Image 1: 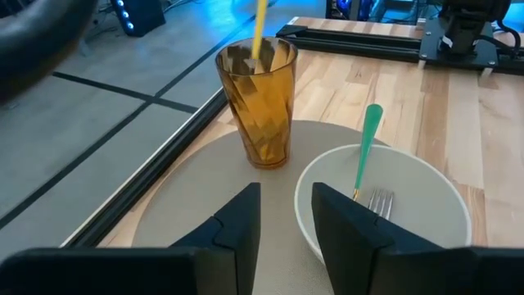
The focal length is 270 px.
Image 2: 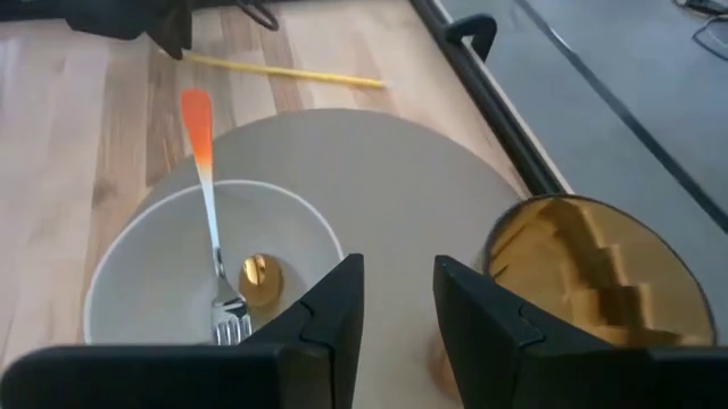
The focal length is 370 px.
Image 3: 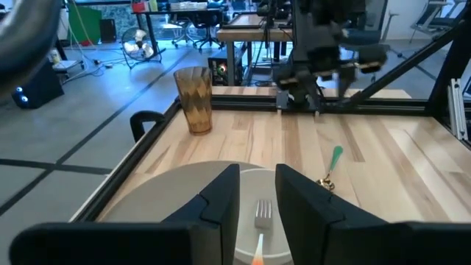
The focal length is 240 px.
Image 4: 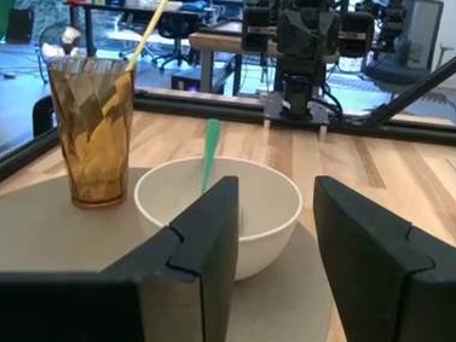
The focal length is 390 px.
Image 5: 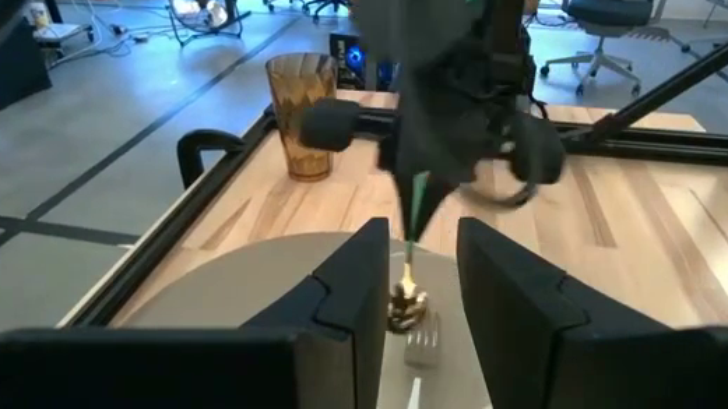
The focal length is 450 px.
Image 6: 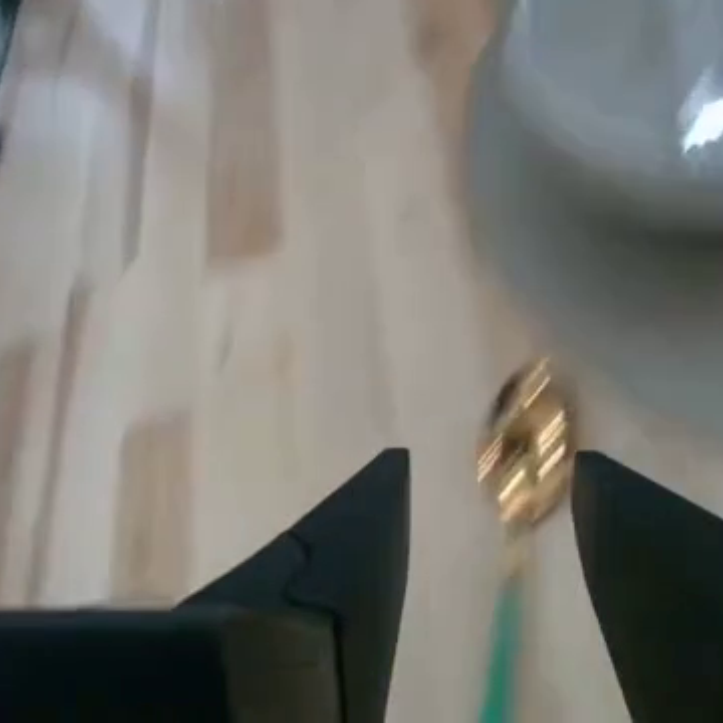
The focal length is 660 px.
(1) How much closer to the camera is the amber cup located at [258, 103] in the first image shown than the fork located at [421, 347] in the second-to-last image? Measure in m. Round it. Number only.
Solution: 0.10
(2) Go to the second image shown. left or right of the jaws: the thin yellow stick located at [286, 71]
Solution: left
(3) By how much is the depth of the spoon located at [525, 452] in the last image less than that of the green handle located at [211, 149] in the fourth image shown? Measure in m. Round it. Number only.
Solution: 0.19
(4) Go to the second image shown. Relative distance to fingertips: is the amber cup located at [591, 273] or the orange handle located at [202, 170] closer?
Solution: amber cup
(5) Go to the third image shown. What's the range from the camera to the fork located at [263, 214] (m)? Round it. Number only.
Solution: 0.39
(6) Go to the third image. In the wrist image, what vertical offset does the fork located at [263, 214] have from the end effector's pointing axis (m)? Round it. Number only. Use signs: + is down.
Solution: 0.20
